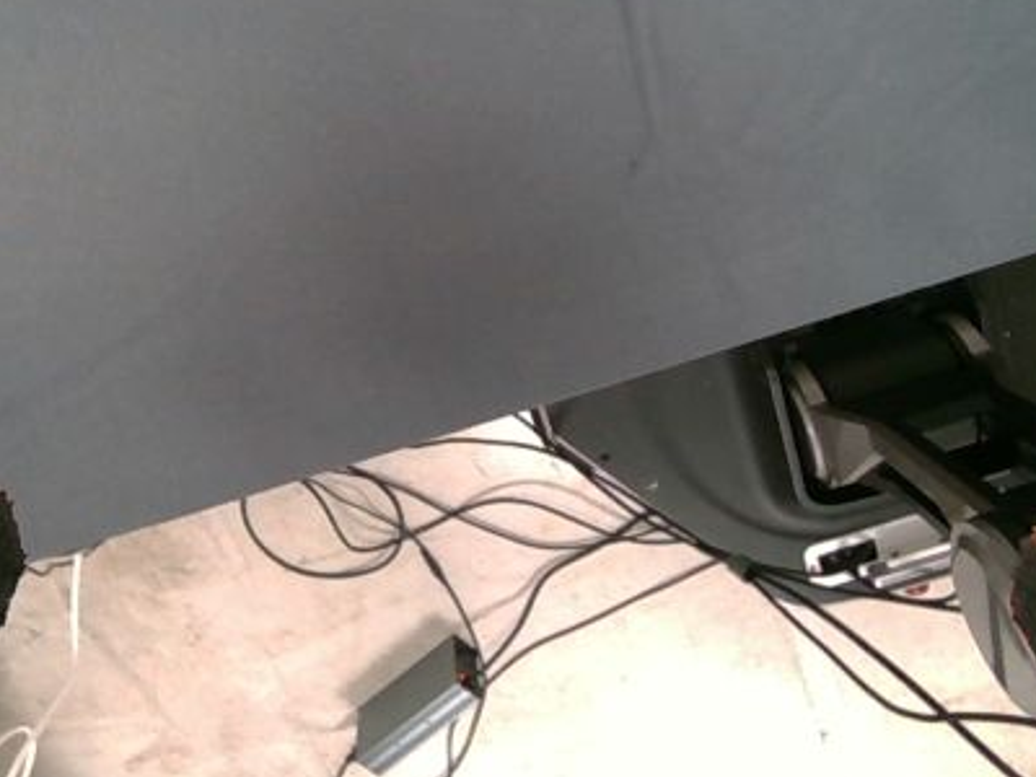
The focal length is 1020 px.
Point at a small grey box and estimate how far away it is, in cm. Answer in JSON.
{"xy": [441, 685], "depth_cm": 160.6}
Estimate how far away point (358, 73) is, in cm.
27.9
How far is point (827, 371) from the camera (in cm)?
97.3
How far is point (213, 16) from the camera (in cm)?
27.1
